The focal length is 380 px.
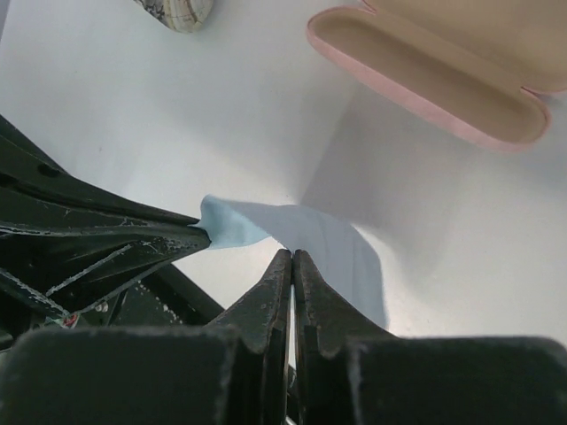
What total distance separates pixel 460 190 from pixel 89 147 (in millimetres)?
376

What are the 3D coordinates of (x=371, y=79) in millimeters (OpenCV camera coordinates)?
(52, -79, 224)

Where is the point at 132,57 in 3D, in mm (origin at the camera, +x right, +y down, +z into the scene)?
(-151, -154, 384)

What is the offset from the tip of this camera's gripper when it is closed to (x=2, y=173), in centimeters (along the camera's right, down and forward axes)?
(-11.8, -3.3, 0.9)

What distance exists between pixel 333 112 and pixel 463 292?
0.159 meters

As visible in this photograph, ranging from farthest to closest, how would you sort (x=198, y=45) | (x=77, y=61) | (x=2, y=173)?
(x=77, y=61) → (x=198, y=45) → (x=2, y=173)

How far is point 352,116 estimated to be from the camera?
0.282 m

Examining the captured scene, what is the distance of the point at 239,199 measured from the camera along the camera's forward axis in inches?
13.11

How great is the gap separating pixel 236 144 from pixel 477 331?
0.235 m

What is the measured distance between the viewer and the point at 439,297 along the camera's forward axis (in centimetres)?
25.9

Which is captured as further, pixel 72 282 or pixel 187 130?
pixel 187 130

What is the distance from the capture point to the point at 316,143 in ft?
0.973

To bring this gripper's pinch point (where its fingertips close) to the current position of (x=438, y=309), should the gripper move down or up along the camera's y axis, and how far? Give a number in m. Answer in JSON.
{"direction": "down", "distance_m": 0.050}

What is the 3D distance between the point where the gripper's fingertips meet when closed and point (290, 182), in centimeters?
16.5

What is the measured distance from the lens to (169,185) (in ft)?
1.212

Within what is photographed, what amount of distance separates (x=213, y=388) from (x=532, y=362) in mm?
27

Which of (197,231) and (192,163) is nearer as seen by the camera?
(197,231)

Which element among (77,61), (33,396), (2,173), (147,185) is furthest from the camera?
(77,61)

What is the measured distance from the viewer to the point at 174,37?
357 millimetres

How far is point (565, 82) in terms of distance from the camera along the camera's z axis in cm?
20.7

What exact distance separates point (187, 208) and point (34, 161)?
190 millimetres

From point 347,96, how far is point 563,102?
0.447ft

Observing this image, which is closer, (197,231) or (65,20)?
(197,231)

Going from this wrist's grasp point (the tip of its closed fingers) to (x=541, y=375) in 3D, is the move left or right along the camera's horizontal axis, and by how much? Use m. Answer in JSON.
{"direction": "right", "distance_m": 0.018}

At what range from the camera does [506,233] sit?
0.782 ft

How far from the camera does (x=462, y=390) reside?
0.099 ft

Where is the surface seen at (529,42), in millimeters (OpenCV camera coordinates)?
(139, -97, 209)
